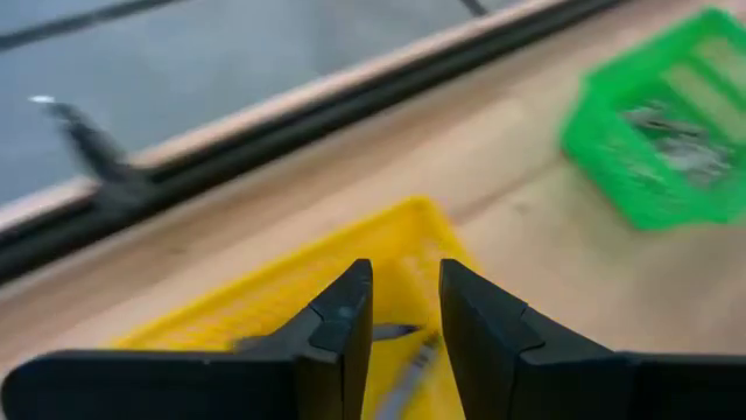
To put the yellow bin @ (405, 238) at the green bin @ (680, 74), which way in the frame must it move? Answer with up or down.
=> Up.
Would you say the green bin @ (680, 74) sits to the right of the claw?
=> Yes.
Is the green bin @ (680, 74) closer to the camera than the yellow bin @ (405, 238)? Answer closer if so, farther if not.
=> Farther.
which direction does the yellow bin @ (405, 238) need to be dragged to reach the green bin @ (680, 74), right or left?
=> Right.
